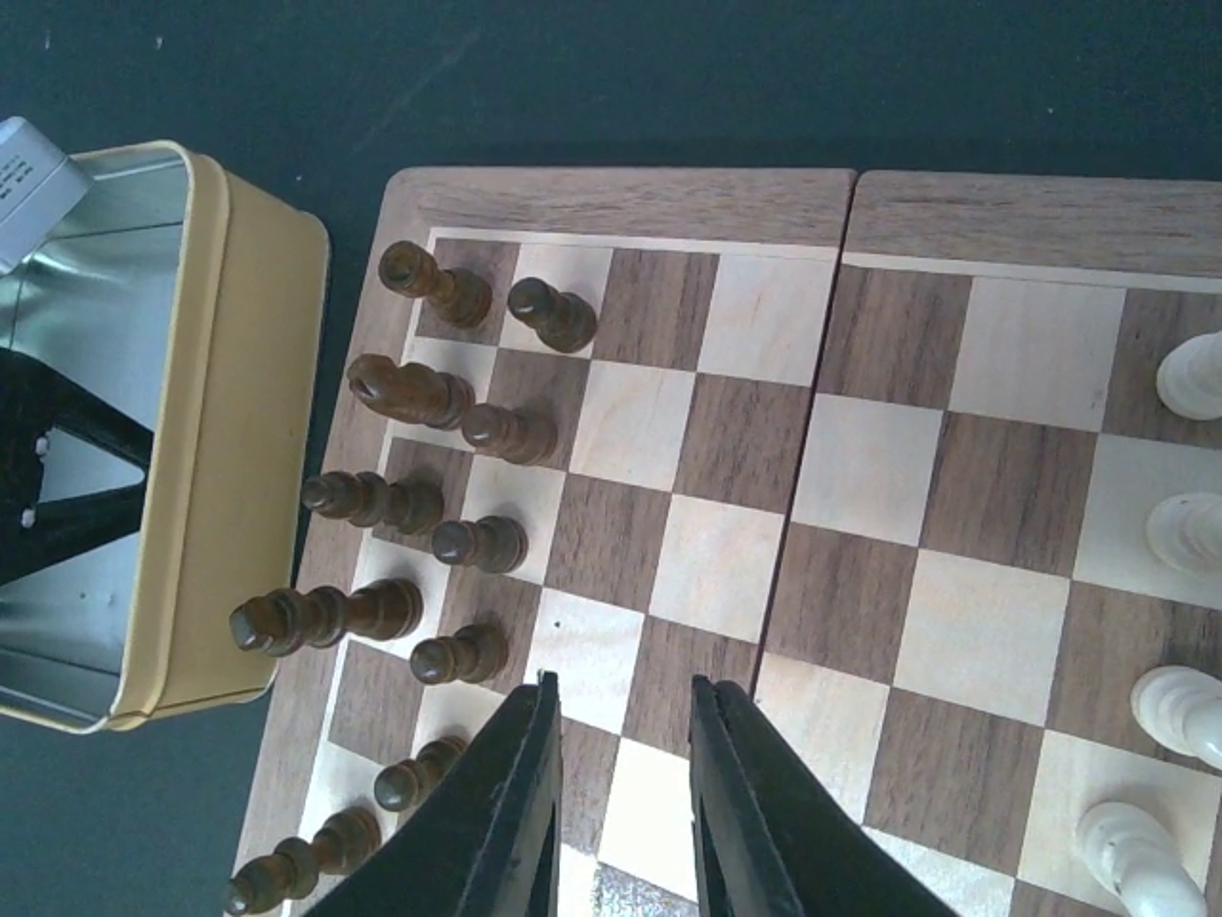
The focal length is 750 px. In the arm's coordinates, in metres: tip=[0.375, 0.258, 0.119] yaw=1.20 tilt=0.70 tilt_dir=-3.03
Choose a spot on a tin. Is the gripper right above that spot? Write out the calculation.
Tin: at (251, 384)
Spot straight below the gripper: (756, 656)
Error right in the image ≈ -0.160 m
Error up in the image ≈ 0.080 m
Image right, in the arm's axes = (cos(yaw), sin(yaw)) = (cos(1.20), sin(1.20)) = (0.362, 0.932)
Image up, in the arm's axes = (-sin(yaw), cos(yaw)) = (-0.932, 0.362)
Move = error right × image right + error up × image up = -0.160 × (0.362, 0.932) + 0.080 × (-0.932, 0.362) = (-0.132, -0.120) m
New position = tip + move = (0.375, 0.258) + (-0.132, -0.120) = (0.243, 0.138) m
Distance to move = √((-0.132)² + (-0.120)²) = 0.178 m
Lined up (within 0.02 m)? 0.178 ≥ 0.02, so no
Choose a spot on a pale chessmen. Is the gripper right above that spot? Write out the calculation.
Pale chessmen: at (1184, 537)
Spot straight below the gripper: (756, 656)
Error right in the image ≈ 0.085 m
Error up in the image ≈ 0.024 m
Image right, in the arm's axes = (cos(yaw), sin(yaw)) = (cos(1.20), sin(1.20)) = (0.362, 0.932)
Image up, in the arm's axes = (-sin(yaw), cos(yaw)) = (-0.932, 0.362)
Move = error right × image right + error up × image up = 0.085 × (0.362, 0.932) + 0.024 × (-0.932, 0.362) = (0.008, 0.088) m
New position = tip + move = (0.375, 0.258) + (0.008, 0.088) = (0.383, 0.346) m
Distance to move = √(0.008² + 0.088²) = 0.088 m
Lined up (within 0.02 m)? 0.088 ≥ 0.02, so no
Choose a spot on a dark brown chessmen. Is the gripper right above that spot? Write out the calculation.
Dark brown chessmen: at (411, 392)
Spot straight below the gripper: (756, 656)
Error right in the image ≈ -0.078 m
Error up in the image ≈ 0.064 m
Image right, in the arm's axes = (cos(yaw), sin(yaw)) = (cos(1.20), sin(1.20)) = (0.362, 0.932)
Image up, in the arm's axes = (-sin(yaw), cos(yaw)) = (-0.932, 0.362)
Move = error right × image right + error up × image up = -0.078 × (0.362, 0.932) + 0.064 × (-0.932, 0.362) = (-0.088, -0.050) m
New position = tip + move = (0.375, 0.258) + (-0.088, -0.050) = (0.287, 0.208) m
Distance to move = √((-0.088)² + (-0.050)²) = 0.101 m
Lined up (within 0.02 m)? 0.101 ≥ 0.02, so no
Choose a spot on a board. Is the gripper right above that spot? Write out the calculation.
Board: at (842, 201)
Spot straight below the gripper: (756, 656)
Error right in the image ≈ 0.026 m
Error up in the image ≈ 0.105 m
Image right, in the arm's axes = (cos(yaw), sin(yaw)) = (cos(1.20), sin(1.20)) = (0.362, 0.932)
Image up, in the arm's axes = (-sin(yaw), cos(yaw)) = (-0.932, 0.362)
Move = error right × image right + error up × image up = 0.026 × (0.362, 0.932) + 0.105 × (-0.932, 0.362) = (-0.088, 0.062) m
New position = tip + move = (0.375, 0.258) + (-0.088, 0.062) = (0.287, 0.320) m
Distance to move = √((-0.088)² + 0.062²) = 0.108 m
Lined up (within 0.02 m)? 0.108 ≥ 0.02, so no
